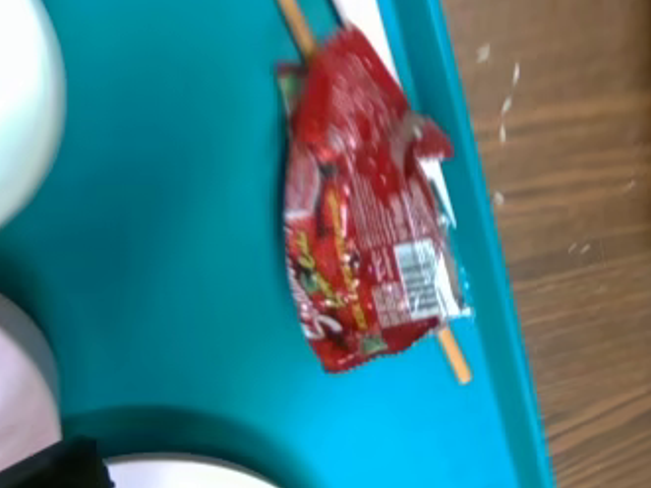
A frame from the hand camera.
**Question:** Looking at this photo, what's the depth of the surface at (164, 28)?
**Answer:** 0.258 metres.

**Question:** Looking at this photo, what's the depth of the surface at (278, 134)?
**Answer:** 0.273 metres.

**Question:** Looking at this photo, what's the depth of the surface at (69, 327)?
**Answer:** 0.282 metres.

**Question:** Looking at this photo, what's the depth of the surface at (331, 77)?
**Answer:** 0.245 metres.

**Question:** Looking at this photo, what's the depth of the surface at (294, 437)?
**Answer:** 0.308 metres.

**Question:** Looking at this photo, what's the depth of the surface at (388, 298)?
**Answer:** 0.258 metres.

